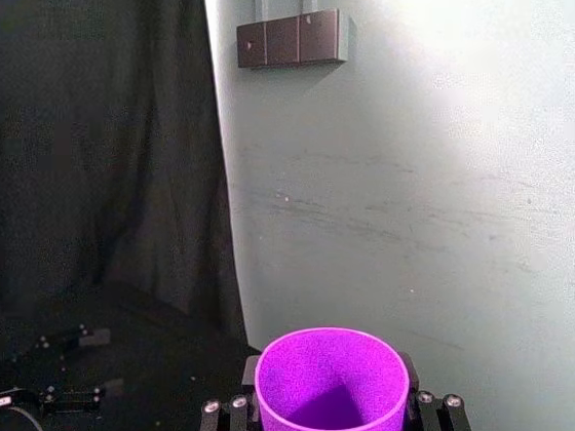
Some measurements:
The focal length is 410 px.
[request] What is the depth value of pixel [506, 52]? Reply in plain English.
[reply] The range from the camera to pixel [506, 52] is 0.602 m.
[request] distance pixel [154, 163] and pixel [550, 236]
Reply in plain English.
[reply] The distance from pixel [154, 163] to pixel [550, 236] is 0.818 m.
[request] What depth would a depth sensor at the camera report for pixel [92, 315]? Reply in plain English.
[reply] In this image, the depth of pixel [92, 315] is roughly 0.782 m.
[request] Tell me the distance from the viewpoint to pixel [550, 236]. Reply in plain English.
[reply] The camera is separated from pixel [550, 236] by 0.613 m.
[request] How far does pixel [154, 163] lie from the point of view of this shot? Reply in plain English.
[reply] The estimated depth of pixel [154, 163] from the camera is 0.962 m.
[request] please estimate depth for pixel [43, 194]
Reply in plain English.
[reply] Pixel [43, 194] appears at a camera distance of 0.821 m.
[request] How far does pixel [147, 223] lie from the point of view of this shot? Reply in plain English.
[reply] The depth of pixel [147, 223] is 0.984 m.
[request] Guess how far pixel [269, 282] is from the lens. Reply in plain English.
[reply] The distance between the camera and pixel [269, 282] comes out to 1.044 m.
